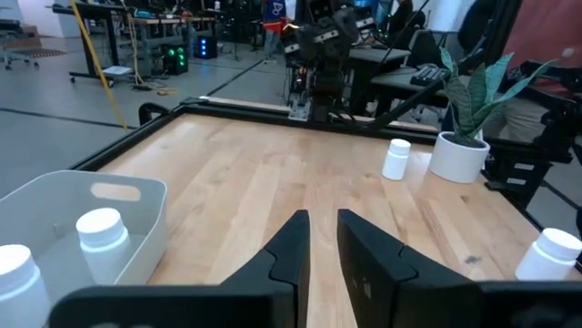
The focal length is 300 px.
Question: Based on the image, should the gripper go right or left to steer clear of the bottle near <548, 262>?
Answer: Left

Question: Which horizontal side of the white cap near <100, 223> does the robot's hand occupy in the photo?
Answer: Right

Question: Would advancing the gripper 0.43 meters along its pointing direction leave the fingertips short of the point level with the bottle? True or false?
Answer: False

